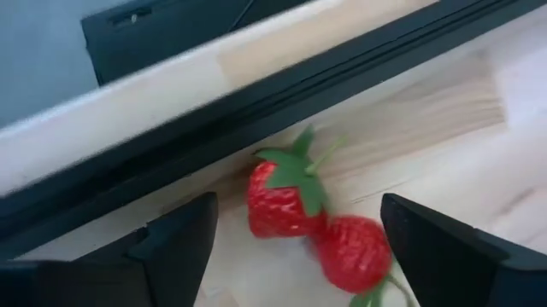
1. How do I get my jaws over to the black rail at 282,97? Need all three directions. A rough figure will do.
Left 1 centimeter, up 4 centimeters, forward 0 centimeters.
